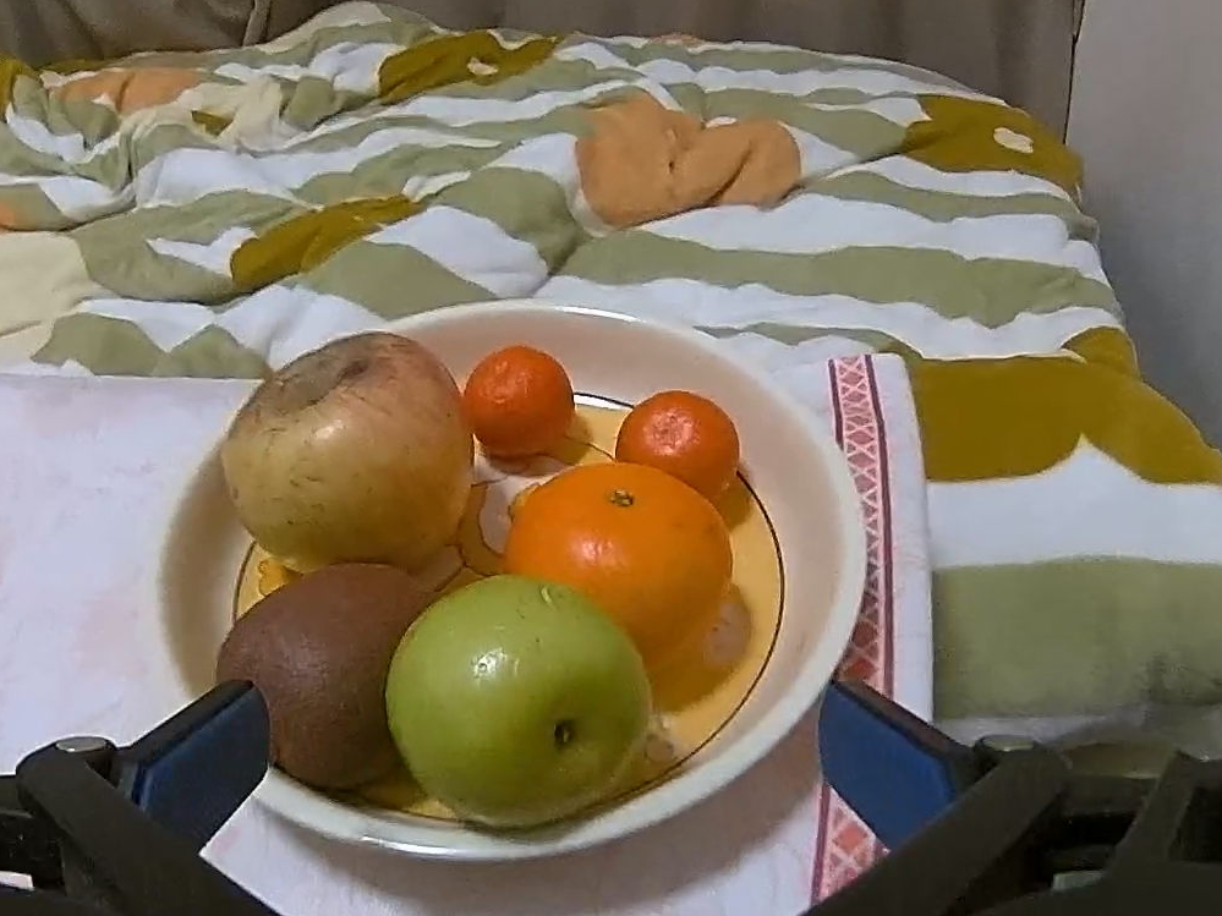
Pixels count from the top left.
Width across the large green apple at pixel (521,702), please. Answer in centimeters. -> 5.2 centimeters
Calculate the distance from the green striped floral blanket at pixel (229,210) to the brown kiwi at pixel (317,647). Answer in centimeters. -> 74.5 centimeters
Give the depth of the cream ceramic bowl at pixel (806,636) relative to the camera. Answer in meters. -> 0.220 meters
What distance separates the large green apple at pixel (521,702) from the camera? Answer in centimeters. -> 16.9 centimeters
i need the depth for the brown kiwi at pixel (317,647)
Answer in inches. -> 8.0 inches
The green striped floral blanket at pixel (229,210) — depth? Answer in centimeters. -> 83.9 centimeters
